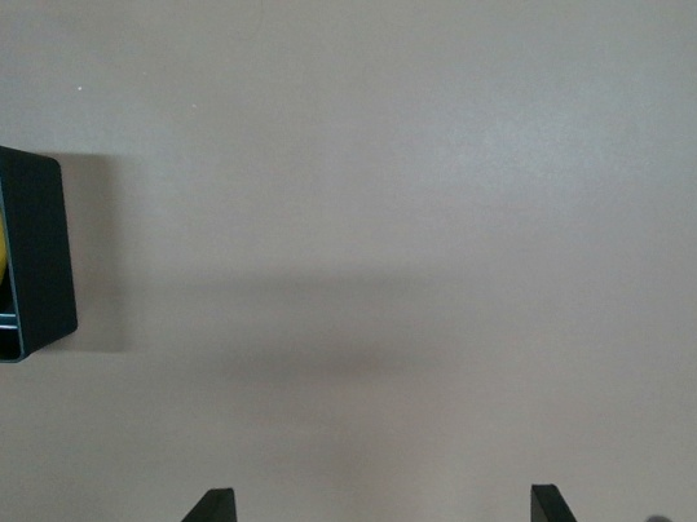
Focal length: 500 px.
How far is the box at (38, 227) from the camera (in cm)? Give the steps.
Physical size ≈ 22.2 cm
Edges: (38, 155), (38, 349)
Size in pixels = 349 - 155 = 194 px
Depth = focal length * physical size / size in pixels = 500 * 22.2 / 194 = 57.2 cm
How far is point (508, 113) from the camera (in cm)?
57.6
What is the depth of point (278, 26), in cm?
56.8
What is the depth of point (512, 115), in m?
0.577
